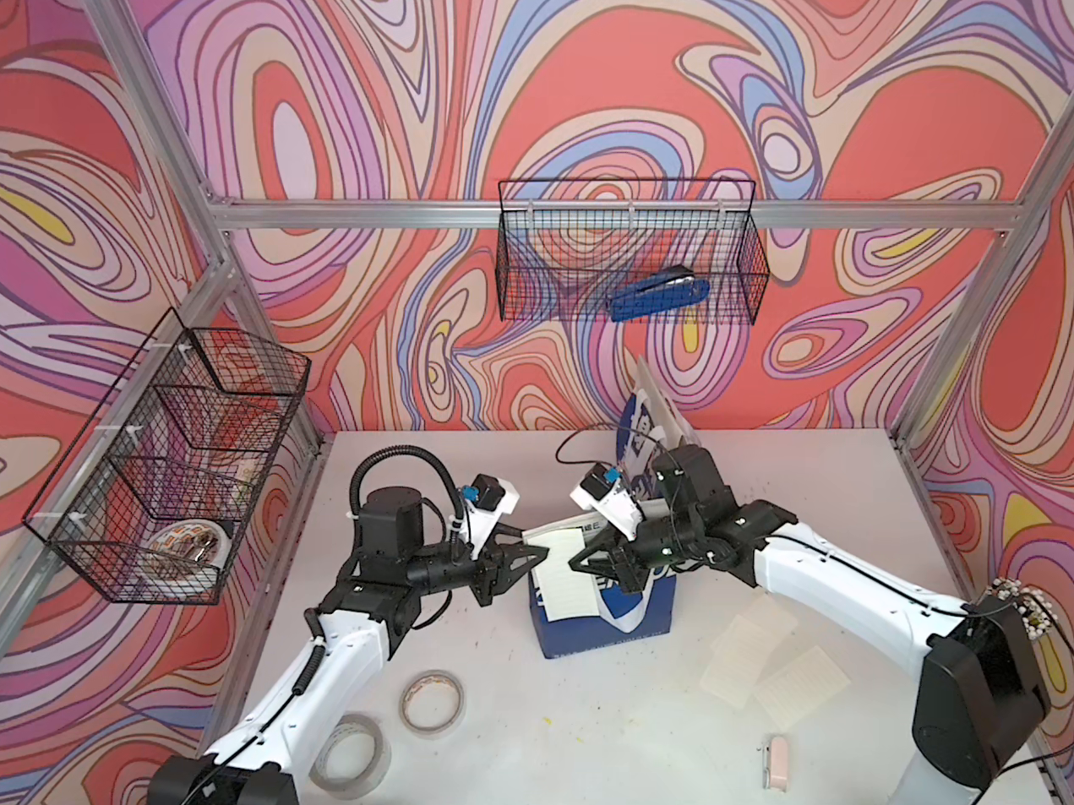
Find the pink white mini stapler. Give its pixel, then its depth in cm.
(778, 747), 82.0 cm
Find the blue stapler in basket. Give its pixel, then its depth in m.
(670, 289), 0.908 m
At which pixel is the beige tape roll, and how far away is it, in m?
(432, 702), 0.890 m
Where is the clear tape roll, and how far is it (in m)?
(355, 760), 0.833 m
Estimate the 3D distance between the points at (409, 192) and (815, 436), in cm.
86.8
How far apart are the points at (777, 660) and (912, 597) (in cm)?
45.1
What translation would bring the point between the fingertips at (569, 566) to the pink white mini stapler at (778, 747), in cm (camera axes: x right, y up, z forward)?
27.6, -24.3, 2.8
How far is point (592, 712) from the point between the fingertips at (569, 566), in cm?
24.0
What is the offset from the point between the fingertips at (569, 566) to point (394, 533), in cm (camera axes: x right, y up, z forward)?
-17.5, 5.2, -16.3
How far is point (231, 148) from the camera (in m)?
0.848
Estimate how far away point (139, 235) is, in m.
0.789
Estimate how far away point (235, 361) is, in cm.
98.0
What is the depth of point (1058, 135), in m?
0.829
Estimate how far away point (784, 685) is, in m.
0.909
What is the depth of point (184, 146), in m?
0.828
